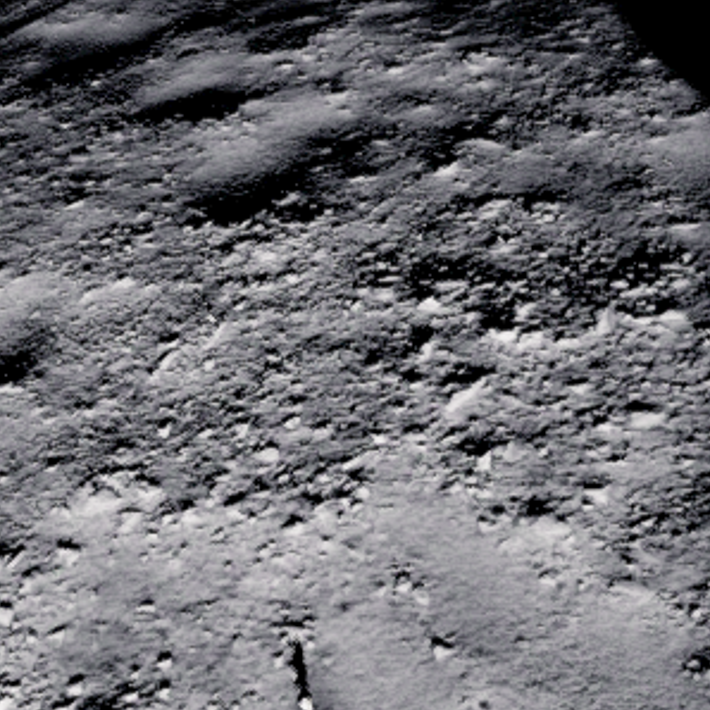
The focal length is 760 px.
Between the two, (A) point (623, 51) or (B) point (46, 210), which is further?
(A) point (623, 51)

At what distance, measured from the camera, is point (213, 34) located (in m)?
4.89

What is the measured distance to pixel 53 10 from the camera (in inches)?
221

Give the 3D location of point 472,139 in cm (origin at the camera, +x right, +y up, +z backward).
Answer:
(52, 101, -369)

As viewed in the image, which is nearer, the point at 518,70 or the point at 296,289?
the point at 296,289

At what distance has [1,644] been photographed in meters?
2.13

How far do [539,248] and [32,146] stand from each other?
9.18ft

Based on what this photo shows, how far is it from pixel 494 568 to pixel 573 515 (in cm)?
29

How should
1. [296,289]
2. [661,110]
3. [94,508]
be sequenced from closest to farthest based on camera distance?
1. [94,508]
2. [296,289]
3. [661,110]

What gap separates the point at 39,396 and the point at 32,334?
36 centimetres

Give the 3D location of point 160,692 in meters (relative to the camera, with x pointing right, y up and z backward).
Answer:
(-0.54, -0.92, -2.03)

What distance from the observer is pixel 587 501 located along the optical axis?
2363mm

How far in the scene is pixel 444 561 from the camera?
226 cm

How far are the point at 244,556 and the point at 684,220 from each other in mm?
2116

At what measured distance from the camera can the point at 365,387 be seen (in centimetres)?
270

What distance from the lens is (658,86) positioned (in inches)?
152

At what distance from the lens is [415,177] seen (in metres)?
3.51

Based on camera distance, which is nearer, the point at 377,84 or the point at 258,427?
the point at 258,427

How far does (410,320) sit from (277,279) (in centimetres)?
59

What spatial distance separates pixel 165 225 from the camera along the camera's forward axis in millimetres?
3412

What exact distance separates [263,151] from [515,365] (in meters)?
1.81

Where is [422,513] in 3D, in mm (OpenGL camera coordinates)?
(190, -478, -2362)

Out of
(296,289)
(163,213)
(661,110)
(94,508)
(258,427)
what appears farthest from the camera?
(661,110)
